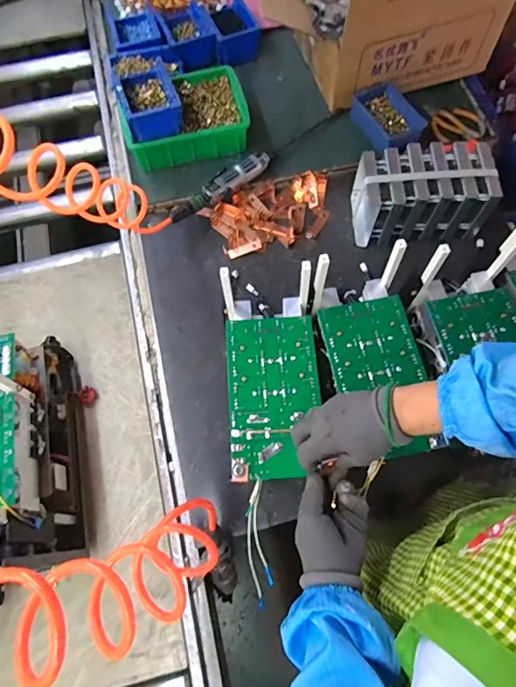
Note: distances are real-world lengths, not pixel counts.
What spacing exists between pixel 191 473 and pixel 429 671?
1.578 ft

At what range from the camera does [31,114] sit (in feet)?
3.499

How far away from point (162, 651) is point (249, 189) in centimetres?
80.8

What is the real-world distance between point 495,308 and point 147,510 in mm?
607

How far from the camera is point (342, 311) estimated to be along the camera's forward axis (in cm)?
63.6

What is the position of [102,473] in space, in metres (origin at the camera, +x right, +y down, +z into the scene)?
(-0.251, 0.210, 0.698)

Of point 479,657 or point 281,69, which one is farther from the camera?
point 281,69

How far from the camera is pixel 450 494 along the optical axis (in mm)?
788

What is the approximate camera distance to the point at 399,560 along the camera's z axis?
537mm

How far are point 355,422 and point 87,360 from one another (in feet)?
1.673

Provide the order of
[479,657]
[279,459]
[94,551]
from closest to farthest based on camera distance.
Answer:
[479,657] → [279,459] → [94,551]

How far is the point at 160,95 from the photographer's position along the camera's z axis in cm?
85.8

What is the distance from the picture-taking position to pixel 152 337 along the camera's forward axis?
0.785 m

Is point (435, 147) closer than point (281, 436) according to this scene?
No

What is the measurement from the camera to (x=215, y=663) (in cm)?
61.0

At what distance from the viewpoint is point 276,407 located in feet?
1.925

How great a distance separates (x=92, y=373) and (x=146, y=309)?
0.491ft

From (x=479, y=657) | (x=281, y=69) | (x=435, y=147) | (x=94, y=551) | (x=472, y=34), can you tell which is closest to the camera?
(x=479, y=657)

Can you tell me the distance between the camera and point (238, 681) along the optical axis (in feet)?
3.980

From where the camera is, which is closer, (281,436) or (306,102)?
(281,436)

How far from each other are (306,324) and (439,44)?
690 millimetres

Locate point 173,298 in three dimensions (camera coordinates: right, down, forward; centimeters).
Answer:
(-15.6, -8.3, 80.2)

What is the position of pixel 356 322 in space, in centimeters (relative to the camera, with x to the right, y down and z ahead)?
(14.3, -3.0, 62.6)
